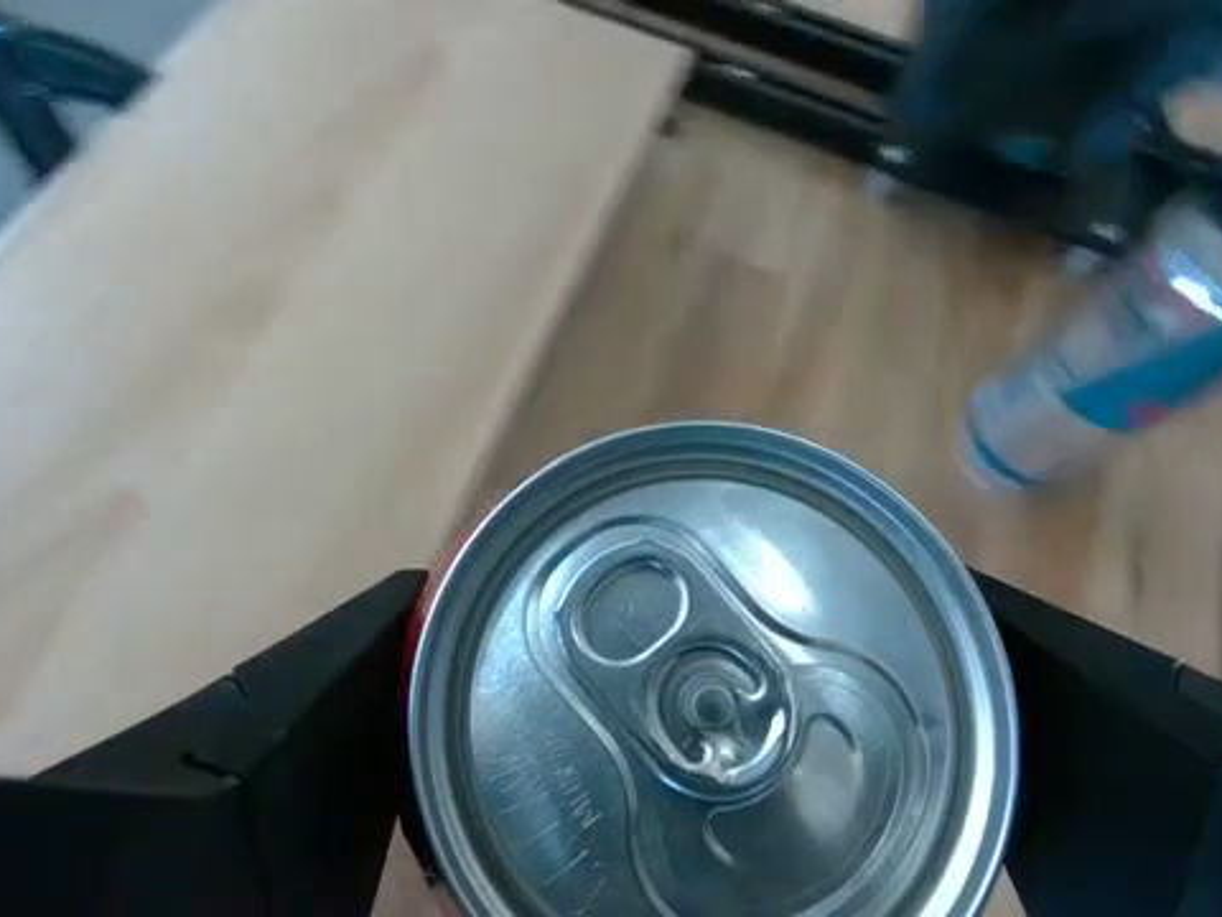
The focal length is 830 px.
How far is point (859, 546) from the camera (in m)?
0.085
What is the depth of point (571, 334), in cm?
37.0
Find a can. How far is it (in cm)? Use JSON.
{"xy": [714, 711], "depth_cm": 8.1}
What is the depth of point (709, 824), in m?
0.077
